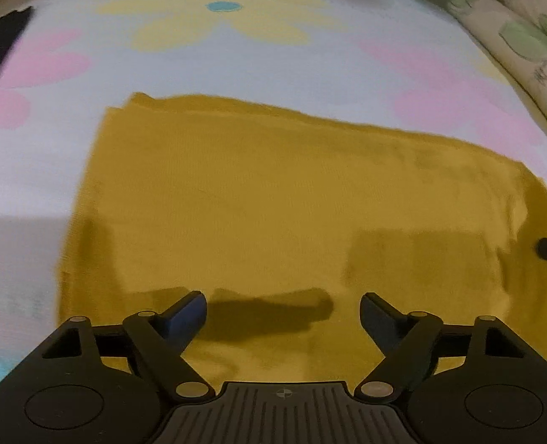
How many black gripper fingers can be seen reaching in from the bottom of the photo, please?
Two fingers

Is the distance from the camera to the spot at pixel x=420, y=152 smaller than the distance from the camera to the mustard-yellow knit garment @ x=287, y=206?
nope

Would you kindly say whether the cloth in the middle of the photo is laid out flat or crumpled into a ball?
Laid out flat

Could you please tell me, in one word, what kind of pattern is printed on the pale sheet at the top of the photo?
Floral

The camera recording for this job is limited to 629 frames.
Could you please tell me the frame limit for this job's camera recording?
The recording is limited to 629 frames.

